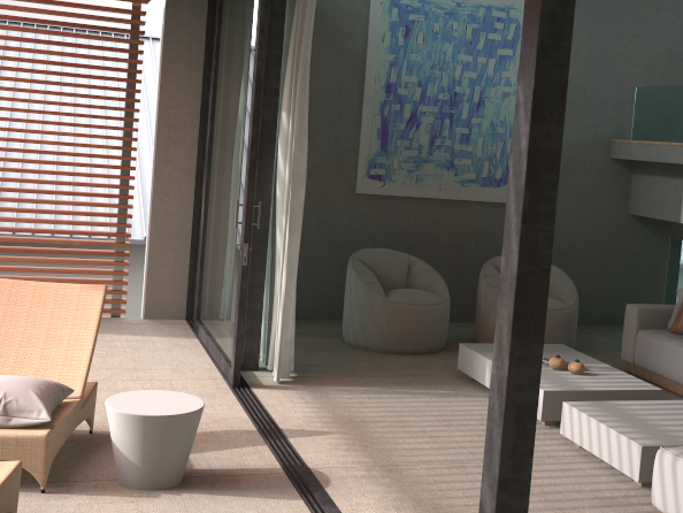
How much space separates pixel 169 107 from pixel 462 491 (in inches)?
202

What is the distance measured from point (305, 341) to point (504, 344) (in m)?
5.57

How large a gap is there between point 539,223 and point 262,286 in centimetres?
447

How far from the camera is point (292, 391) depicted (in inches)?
278

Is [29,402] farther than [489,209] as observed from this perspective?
No

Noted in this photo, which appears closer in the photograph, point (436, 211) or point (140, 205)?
point (436, 211)

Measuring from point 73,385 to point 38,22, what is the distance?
434cm

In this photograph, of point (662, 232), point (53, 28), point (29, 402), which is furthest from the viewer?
point (53, 28)

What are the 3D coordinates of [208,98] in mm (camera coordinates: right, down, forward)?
(-1186, -1423, 9222)

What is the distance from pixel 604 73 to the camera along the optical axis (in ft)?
33.6

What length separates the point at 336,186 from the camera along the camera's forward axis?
965cm

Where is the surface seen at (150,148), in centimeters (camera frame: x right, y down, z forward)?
(-258, -147, 1405)

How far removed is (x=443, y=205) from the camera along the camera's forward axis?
32.7 feet

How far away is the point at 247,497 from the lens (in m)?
5.06

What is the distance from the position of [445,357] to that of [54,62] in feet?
13.7

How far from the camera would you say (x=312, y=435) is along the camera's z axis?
607 centimetres

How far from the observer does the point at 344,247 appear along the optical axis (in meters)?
9.76

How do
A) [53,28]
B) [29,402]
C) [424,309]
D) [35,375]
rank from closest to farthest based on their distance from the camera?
[29,402] → [35,375] → [424,309] → [53,28]

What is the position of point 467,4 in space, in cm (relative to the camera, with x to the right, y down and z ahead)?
(122, -246, 972)

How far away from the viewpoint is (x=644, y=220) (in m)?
10.6

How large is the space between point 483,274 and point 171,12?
3.60m

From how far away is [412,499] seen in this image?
5094mm

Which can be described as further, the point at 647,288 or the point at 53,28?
the point at 53,28
